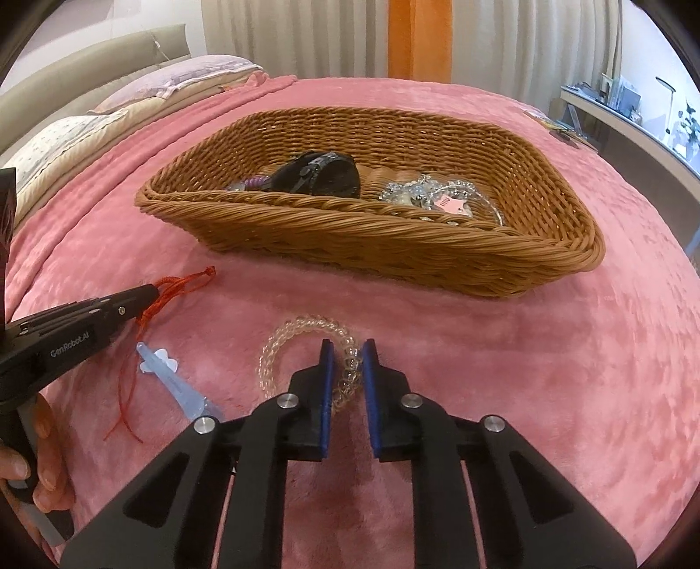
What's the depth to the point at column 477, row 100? about 625mm
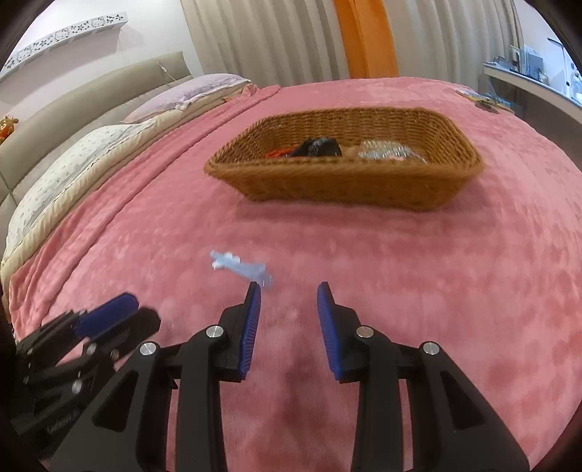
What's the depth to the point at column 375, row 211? about 205mm
